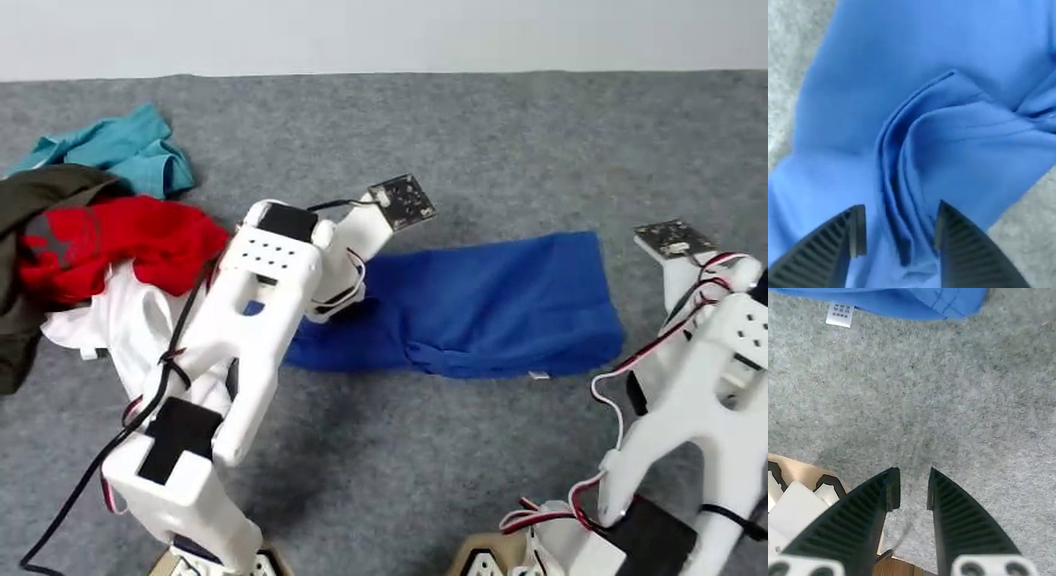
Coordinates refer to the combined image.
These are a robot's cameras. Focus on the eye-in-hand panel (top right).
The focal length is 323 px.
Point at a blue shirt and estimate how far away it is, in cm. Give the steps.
Pixel: (943, 93)
Edge pixels: (799, 94), (1041, 176)
Span in pixels = √((1041 - 799)² + (176 - 94)²) = 256 px
Actual span ≈ 12.6 cm
Distance from the camera = focal length × actual span / span in pixels = 323 × 12.6 / 256 = 15.9 cm
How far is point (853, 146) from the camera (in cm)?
15.9
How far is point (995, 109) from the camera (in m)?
0.14
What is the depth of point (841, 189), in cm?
15.5
